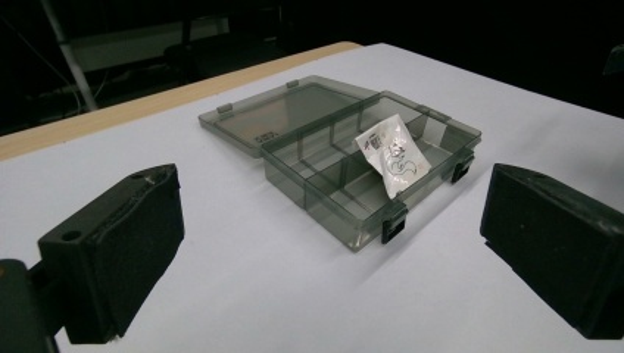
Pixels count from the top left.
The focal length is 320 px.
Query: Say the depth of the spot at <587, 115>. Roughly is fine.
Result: 46 cm
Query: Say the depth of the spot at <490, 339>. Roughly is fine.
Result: 21 cm
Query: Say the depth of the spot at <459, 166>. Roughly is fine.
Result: 32 cm
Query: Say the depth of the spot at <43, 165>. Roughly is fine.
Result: 33 cm
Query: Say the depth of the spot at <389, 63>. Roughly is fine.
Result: 58 cm
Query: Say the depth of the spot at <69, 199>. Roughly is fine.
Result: 29 cm
